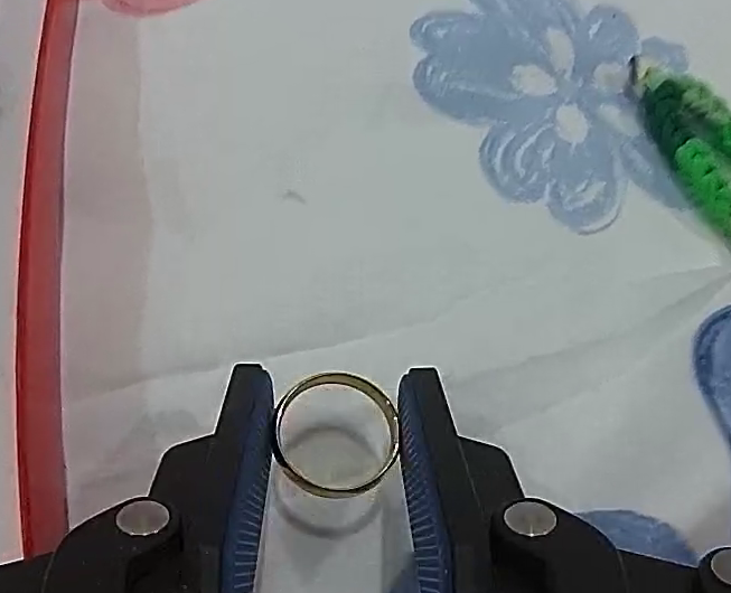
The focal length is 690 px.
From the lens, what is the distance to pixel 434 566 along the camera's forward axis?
0.082 meters

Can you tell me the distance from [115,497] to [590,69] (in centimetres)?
19.3

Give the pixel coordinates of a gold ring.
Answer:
[335,432]

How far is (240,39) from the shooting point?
19.8cm

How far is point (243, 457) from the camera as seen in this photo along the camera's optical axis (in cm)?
9.6

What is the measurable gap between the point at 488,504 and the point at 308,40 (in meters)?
0.158

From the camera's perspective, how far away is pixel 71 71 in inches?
7.20

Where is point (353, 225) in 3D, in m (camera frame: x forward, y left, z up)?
(0.171, 0.003, 0.018)

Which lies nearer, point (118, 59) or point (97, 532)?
point (97, 532)

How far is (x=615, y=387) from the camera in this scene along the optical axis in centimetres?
15.4

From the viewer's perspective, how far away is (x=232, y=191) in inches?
6.73

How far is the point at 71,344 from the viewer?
144mm

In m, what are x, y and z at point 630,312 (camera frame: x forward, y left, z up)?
(0.167, -0.067, -0.005)

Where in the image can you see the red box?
(53, 172)

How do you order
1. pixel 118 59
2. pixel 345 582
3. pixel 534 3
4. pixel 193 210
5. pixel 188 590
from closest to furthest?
pixel 188 590 → pixel 345 582 → pixel 193 210 → pixel 118 59 → pixel 534 3

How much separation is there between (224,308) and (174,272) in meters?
0.015

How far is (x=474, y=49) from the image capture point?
0.209 m

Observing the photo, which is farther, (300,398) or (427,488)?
(300,398)

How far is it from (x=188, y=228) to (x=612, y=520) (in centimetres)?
11.6
